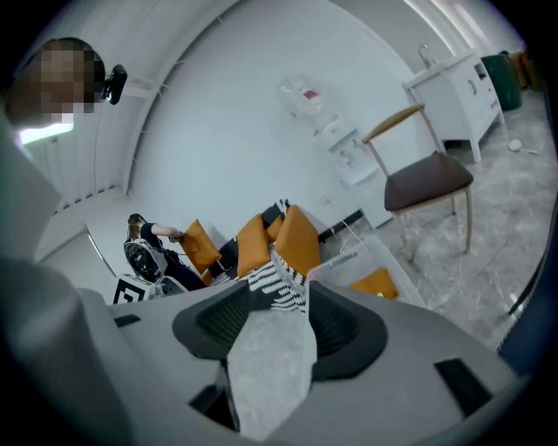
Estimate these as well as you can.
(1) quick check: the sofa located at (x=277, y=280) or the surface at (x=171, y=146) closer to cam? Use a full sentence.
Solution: Of the sofa located at (x=277, y=280) and the surface at (x=171, y=146), the lower depth value goes to the sofa located at (x=277, y=280).
